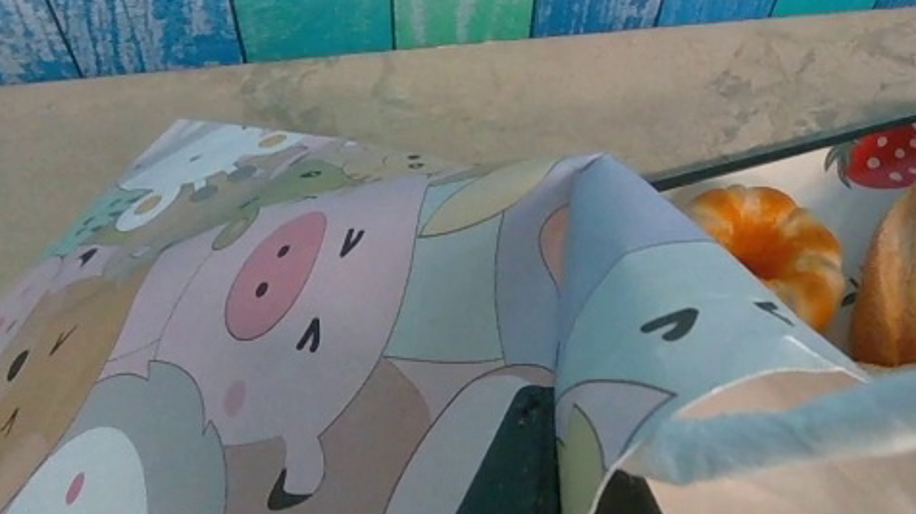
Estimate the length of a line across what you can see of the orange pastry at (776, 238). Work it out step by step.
Physical size: about 7.5 cm
Opposite edges: (723, 189), (840, 298)
Size in pixels = sqrt((840 - 723)^2 + (298 - 189)^2) = 160 px
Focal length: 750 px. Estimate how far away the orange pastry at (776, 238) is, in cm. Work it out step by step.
Depth = focal length * physical size / size in pixels = 750 * 7.5 / 160 = 35.2 cm
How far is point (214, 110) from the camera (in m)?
0.434
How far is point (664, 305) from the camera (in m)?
0.096
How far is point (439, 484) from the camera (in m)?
0.117
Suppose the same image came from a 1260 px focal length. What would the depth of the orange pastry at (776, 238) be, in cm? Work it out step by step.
Depth = focal length * physical size / size in pixels = 1260 * 7.5 / 160 = 59.1 cm
